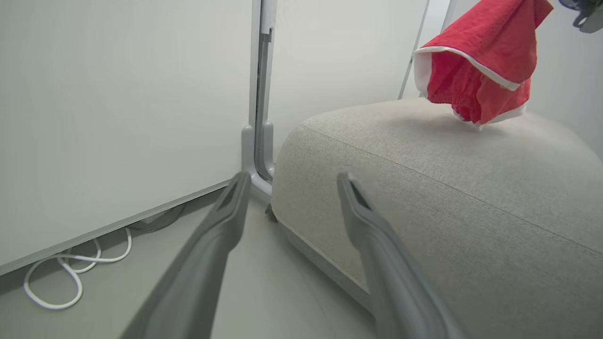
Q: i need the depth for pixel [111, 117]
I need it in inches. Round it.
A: 16 in.
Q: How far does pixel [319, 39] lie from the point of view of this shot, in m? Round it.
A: 0.73 m.
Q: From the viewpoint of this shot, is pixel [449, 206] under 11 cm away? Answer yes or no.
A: No.
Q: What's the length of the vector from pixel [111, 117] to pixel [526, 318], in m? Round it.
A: 0.66 m.
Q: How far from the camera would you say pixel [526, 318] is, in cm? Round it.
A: 22 cm.
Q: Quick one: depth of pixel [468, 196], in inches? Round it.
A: 11 in.
